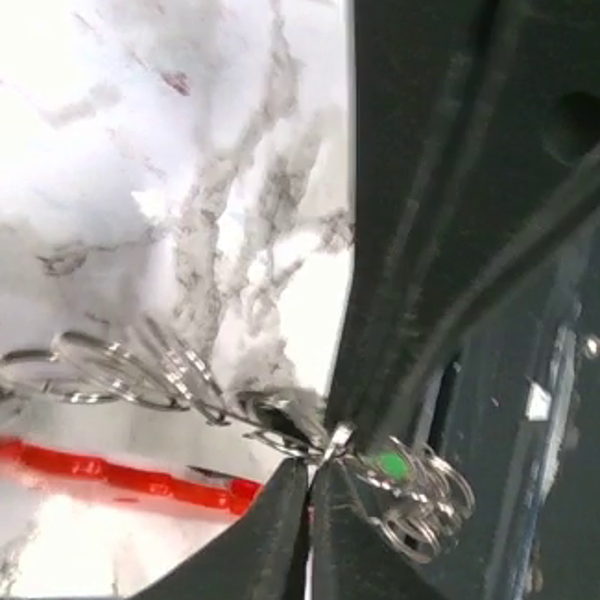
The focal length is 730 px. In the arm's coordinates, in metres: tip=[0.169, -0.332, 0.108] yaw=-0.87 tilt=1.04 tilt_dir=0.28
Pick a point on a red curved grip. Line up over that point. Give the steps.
Red curved grip: pixel (93, 479)
Going straight down, the gripper lands at: (156, 456)
Offset right in the image ≈ -0.019 m
Offset up in the image ≈ -0.006 m
Image right, in the arm's axes = (cos(yaw), sin(yaw)) = (cos(-0.87), sin(-0.87)) = (0.645, -0.764)
Image up, in the arm's axes = (-sin(yaw), cos(yaw)) = (0.764, 0.645)
Move = offset right × image right + offset up × image up = -0.019 × (0.645, -0.764) + (-0.006) × (0.764, 0.645) = (-0.017, 0.011) m
New position = tip + move = (0.169, -0.332) + (-0.017, 0.011) = (0.152, -0.321) m
Distance to move = √((-0.017)² + 0.011²) = 0.02025 m
Lined up before the move (within 0.02 m)? 0.02025 ≥ 0.02, so no
